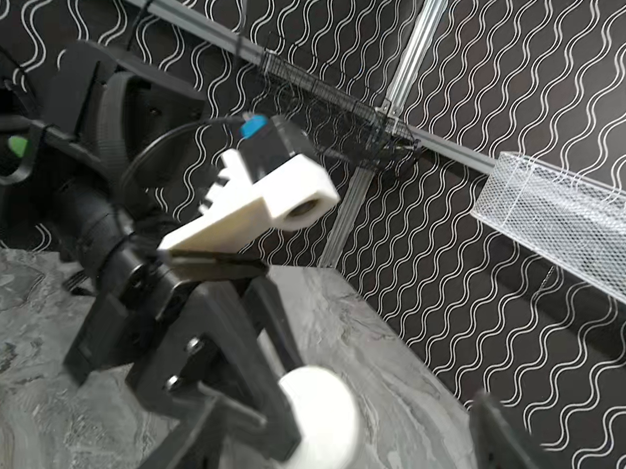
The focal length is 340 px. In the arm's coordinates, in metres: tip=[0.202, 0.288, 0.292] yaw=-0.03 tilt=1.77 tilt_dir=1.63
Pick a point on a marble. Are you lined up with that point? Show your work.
Marble: at (9, 447)
Going straight down, the gripper lands: below the image
Gap right in the image ~ -0.195 m
Gap up in the image ~ 0.160 m
Image right, in the arm's axes = (cos(yaw), sin(yaw)) = (cos(-0.03), sin(-0.03)) = (1.000, -0.030)
Image up, in the arm's axes = (-sin(yaw), cos(yaw)) = (0.030, 1.000)
Move = gap right * image right + gap up * image up = -0.195 * (1.000, -0.030) + 0.160 * (0.030, 1.000) = (-0.190, 0.166) m
Goal = tip + move = (0.202, 0.288) + (-0.190, 0.166) = (0.012, 0.454) m
Length of the move = sqrt((-0.190)**2 + 0.166**2) = 0.252 m
Lined up (within 0.02 m)? 0.252 >= 0.02, so no
